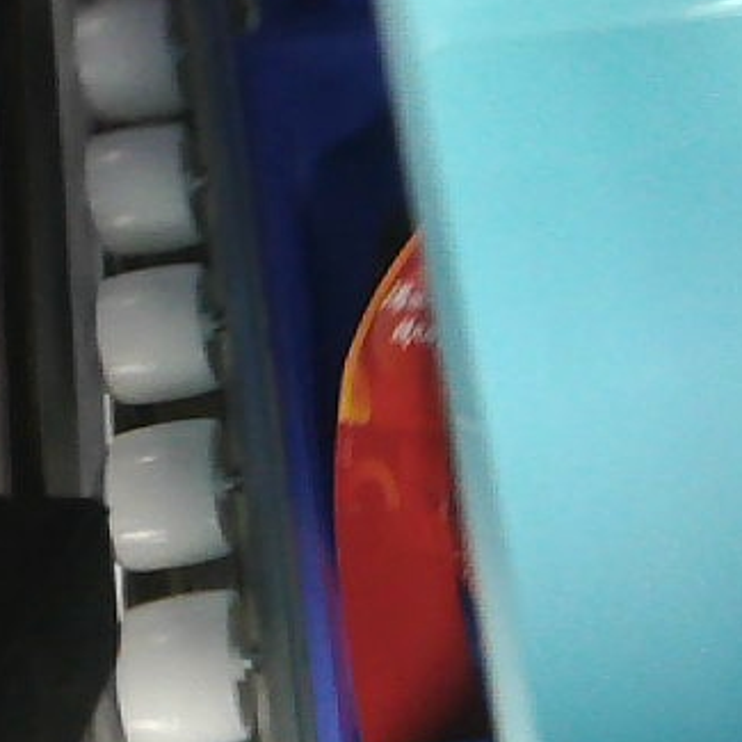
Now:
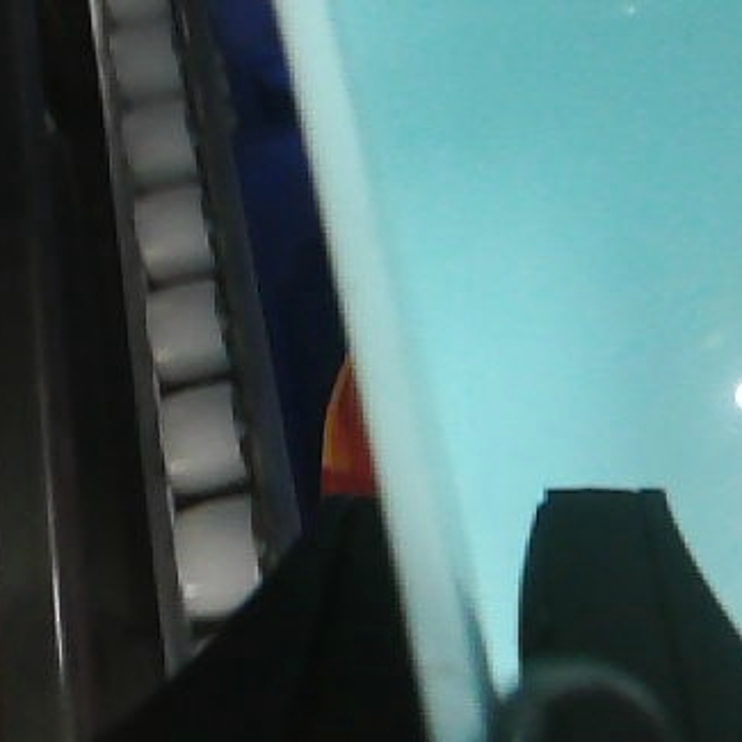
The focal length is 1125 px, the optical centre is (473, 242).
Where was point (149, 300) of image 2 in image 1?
[111, 447]
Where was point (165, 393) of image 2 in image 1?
[129, 595]
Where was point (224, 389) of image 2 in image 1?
[215, 606]
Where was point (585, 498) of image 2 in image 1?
on the gripper
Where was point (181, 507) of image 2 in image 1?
out of view
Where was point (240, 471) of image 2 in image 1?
out of view
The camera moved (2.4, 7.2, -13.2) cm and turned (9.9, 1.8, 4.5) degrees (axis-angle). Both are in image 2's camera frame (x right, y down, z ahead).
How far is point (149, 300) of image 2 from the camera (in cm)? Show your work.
In image 1: (111, 447)
Lens distortion: small
With the camera's turn undone = (111, 447) rotated by (-9.9, -1.8, -4.5) degrees = (78, 692)
Disparity in y = 692 − 300 = 392 px
Pixels from centre = 692 − 242 = 450 px
Depth = (focal length × move down − pixels from centre × move ahead) / disparity = (1125 × 7.2 − 450 × (-13.2)) / 392 = (8100 − (-5940)) / 392 = 14040 / 392 = 35.8 cm
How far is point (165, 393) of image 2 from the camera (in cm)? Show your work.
In image 1: (129, 595)
Lens distortion: small
With the camera's turn undone = (129, 595) rotated by (-9.9, -1.8, -4.5) degrees = (101, 859)
Disparity in y = 859 − 393 = 466 px
Pixels from centre = 859 − 242 = 617 px
Depth = (focal length × move down − pixels from centre × move ahead) / disparity = (1125 × 7.2 − 617 × (-13.2)) / 466 = (8100 − (-8144.4)) / 466 = 16244.4 / 466 = 34.9 cm
